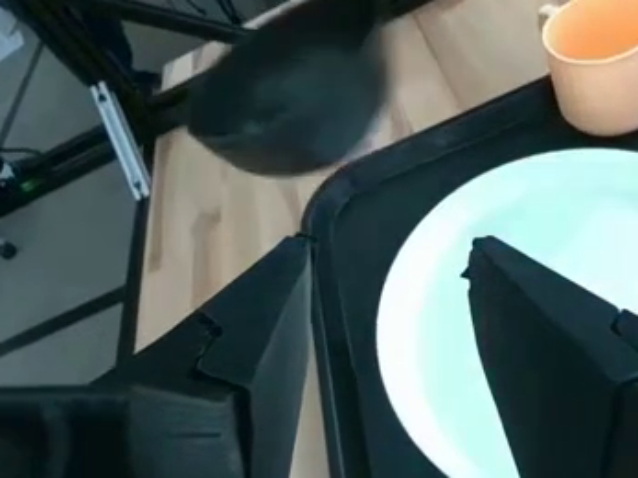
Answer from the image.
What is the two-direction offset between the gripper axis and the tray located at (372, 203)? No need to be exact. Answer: Right by 12mm, down by 172mm
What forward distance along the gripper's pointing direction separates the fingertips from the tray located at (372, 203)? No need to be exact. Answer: Roughly 415mm
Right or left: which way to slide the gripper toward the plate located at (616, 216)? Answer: Right
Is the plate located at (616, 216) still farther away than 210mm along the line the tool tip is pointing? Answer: Yes
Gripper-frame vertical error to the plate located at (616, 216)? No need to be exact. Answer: Down by 133mm
